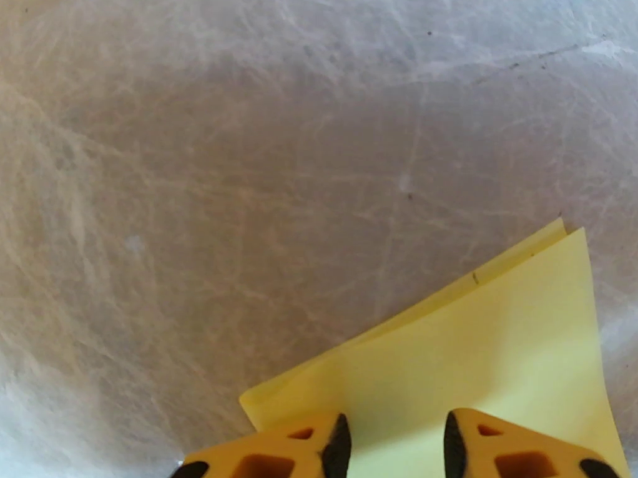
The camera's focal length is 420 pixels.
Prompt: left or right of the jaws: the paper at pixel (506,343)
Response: right

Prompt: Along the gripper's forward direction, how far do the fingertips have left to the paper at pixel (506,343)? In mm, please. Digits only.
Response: 14

